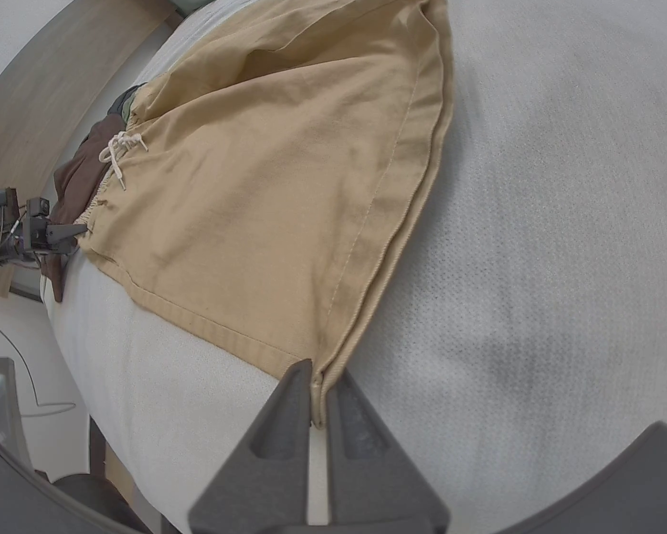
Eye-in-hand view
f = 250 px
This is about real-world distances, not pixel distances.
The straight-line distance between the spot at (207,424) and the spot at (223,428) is 12 mm.
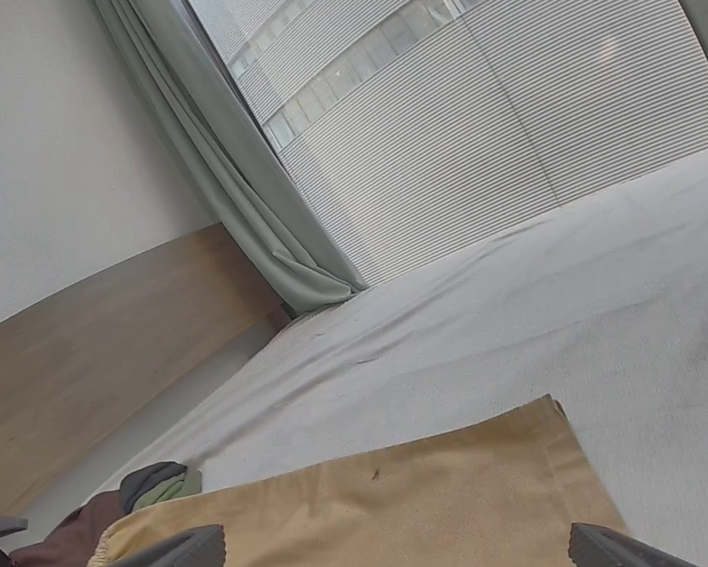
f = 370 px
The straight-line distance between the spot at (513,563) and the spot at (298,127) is 1387 mm.
